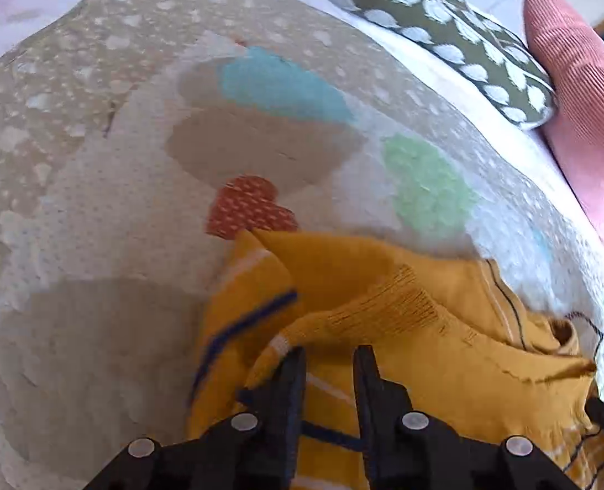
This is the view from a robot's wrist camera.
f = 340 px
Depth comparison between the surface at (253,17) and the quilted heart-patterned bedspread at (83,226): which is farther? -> surface at (253,17)
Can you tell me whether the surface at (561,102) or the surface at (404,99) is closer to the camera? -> surface at (404,99)
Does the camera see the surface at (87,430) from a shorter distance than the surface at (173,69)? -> yes
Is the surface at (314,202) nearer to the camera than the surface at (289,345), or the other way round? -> surface at (289,345)
